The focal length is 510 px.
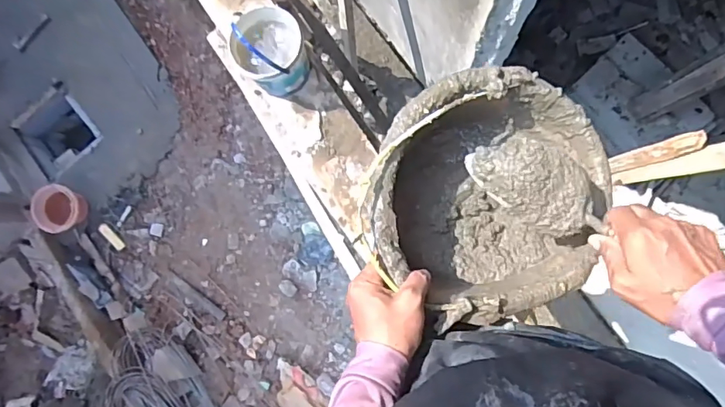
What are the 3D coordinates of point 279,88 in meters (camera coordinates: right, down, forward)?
(-0.227, -0.313, 1.380)

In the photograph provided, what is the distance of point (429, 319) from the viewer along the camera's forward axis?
1.735 ft

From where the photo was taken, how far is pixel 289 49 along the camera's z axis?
1.360 metres

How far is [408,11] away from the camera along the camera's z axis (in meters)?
2.039

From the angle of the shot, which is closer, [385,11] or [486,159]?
[486,159]

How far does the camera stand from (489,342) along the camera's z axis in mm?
475

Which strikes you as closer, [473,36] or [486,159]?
[486,159]

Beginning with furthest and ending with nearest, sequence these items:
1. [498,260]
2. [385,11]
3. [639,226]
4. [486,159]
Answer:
[385,11] → [498,260] → [486,159] → [639,226]

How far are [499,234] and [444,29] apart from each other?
1.294 metres

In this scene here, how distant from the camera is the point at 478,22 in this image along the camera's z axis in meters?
1.424

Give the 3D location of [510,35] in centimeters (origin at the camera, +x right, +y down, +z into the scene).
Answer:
(42.8, -48.9, 147.0)

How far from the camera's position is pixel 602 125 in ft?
8.807

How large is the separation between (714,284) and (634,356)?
12.5 centimetres

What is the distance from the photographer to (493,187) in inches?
21.50

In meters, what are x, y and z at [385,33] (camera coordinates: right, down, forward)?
(0.125, -0.930, 2.771)

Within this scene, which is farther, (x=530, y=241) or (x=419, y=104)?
(x=530, y=241)

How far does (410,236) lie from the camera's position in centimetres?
62.7

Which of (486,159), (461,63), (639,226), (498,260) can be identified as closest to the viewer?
(639,226)

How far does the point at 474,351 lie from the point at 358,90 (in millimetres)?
1528

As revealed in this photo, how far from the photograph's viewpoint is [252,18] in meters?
1.271

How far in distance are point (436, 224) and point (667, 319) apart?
27.7 centimetres

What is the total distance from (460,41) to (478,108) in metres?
1.111

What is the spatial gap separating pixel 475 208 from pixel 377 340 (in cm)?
25.7
